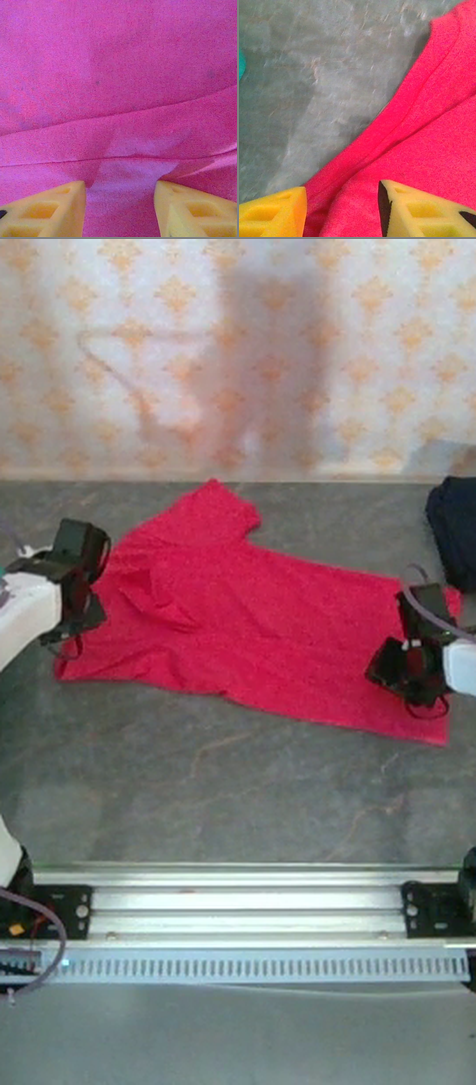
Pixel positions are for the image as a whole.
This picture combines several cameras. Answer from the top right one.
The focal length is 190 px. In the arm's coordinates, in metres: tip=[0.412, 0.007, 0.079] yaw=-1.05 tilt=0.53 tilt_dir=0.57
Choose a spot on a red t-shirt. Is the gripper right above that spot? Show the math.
Red t-shirt: at (430, 123)
Where the gripper would land: (345, 168)
Offset right in the image ≈ 0.069 m
Offset up in the image ≈ 0.034 m
Image right, in the arm's axes = (cos(yaw), sin(yaw)) = (cos(-1.05), sin(-1.05)) = (0.498, -0.867)
Image up, in the arm's axes = (-sin(yaw), cos(yaw)) = (0.867, 0.498)
Move = offset right × image right + offset up × image up = 0.069 × (0.498, -0.867) + 0.034 × (0.867, 0.498) = (0.064, -0.043) m
New position = tip + move = (0.412, 0.007) + (0.064, -0.043) = (0.476, -0.036) m
Length of the move = √(0.064² + (-0.043)²) = 0.077 m
Lined up (within 0.02 m)? 0.077 ≥ 0.02, so no
